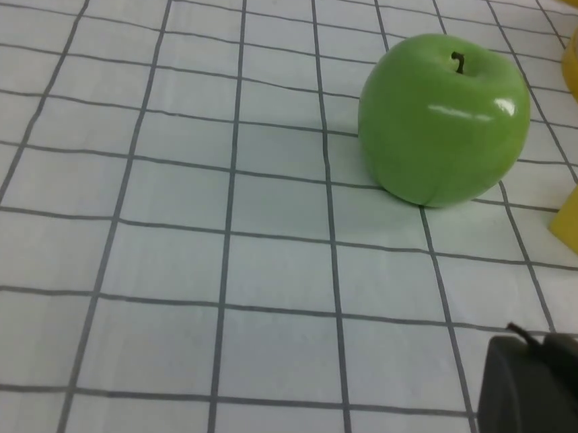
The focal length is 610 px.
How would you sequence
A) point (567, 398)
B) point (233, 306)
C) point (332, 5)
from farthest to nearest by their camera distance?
1. point (332, 5)
2. point (233, 306)
3. point (567, 398)

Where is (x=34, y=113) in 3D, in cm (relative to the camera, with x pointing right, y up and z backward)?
(-12.5, 5.1, -30.3)

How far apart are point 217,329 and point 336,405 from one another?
2.13 inches

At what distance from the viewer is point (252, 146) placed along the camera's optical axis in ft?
1.035

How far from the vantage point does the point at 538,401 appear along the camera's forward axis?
0.302ft

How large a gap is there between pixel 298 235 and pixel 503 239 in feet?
0.342

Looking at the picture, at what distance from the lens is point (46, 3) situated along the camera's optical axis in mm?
372

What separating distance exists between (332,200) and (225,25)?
160mm

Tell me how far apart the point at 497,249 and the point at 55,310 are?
0.659ft

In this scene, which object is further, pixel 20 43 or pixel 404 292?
pixel 20 43

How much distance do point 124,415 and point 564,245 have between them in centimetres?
22.5

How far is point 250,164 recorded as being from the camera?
30.5 cm

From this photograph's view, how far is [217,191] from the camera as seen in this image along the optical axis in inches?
11.36

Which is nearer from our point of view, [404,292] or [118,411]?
[118,411]

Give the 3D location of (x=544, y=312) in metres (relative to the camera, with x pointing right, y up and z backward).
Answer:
(0.115, -0.043, -0.272)

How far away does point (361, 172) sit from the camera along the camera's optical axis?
31.6 centimetres

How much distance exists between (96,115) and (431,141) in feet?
0.547

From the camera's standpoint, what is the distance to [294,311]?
0.816ft

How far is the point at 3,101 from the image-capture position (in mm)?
305

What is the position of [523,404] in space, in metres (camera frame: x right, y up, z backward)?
(0.036, -0.029, -0.092)

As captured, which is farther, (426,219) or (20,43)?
(20,43)

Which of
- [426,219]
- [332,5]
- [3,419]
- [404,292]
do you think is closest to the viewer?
[3,419]

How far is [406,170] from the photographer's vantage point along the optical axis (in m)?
0.282
